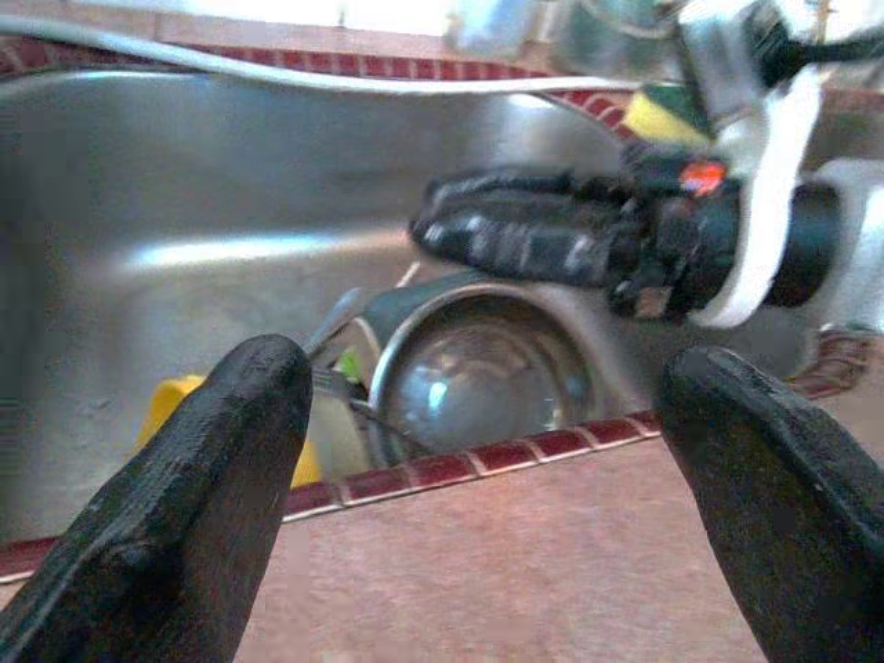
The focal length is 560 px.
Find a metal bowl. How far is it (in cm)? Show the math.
Pixel: (479, 369)
Opposite edges: (370, 389), (572, 343)
Apparent size = sqrt((572 - 370)^2 + (389 - 343)^2) = 207 px
Actual size ≈ 11.4 cm
Depth = focal length * actual size / apparent size = 560 * 11.4 / 207 = 30.8 cm
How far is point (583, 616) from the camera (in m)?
0.13
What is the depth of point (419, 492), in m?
0.15
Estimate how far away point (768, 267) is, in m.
0.18
